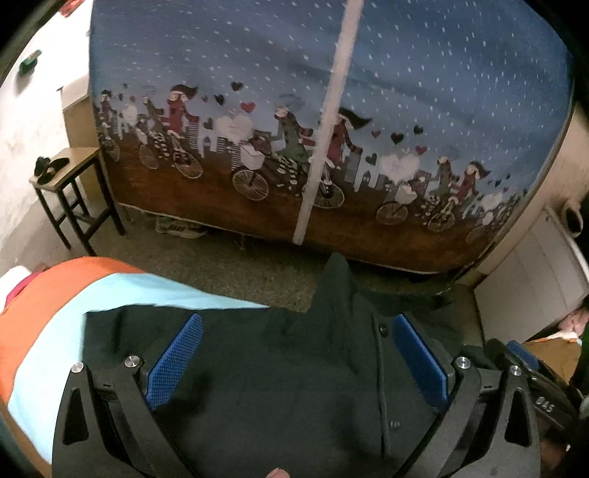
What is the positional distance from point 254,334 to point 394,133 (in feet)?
1.467

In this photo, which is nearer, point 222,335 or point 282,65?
point 222,335

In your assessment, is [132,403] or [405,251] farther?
[405,251]

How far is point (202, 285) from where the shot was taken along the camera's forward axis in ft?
2.468

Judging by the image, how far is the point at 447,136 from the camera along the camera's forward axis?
1.227 ft

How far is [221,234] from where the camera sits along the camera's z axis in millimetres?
893

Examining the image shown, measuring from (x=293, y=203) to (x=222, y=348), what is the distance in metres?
0.459

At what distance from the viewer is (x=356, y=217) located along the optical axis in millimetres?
579

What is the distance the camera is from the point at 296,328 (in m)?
0.183

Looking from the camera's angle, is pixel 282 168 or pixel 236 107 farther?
pixel 282 168

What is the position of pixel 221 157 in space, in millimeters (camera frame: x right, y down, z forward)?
(-177, -216, 492)

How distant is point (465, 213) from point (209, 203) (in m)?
0.759

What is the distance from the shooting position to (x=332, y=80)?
33.6 cm

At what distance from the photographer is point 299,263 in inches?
34.11

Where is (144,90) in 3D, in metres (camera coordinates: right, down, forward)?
(-0.380, -0.397, 0.373)

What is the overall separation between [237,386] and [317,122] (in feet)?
1.466

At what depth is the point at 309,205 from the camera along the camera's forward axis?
570mm

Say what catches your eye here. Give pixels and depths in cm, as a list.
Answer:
- dark jacket (258, 368): 14.7 cm
- fabric wardrobe (331, 92): 35.4 cm
